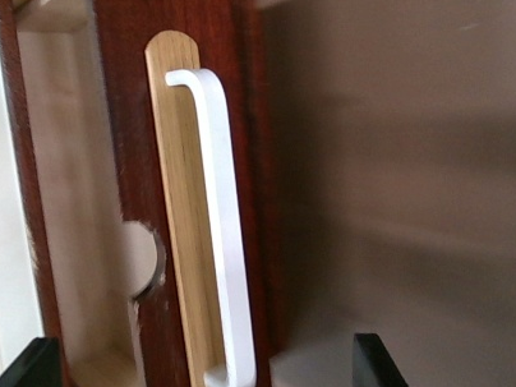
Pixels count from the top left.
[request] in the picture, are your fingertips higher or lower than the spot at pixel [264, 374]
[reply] Higher
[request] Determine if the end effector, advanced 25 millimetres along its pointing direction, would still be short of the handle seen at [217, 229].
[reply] Yes
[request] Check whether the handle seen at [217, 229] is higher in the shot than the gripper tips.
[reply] Yes
